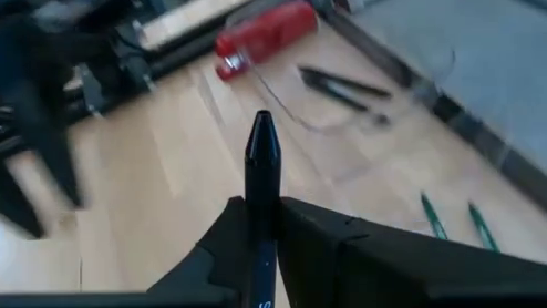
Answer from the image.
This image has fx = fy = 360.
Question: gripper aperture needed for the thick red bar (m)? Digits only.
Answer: 0.065

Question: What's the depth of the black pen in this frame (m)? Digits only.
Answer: 0.098

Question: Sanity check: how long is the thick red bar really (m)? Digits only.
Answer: 0.169

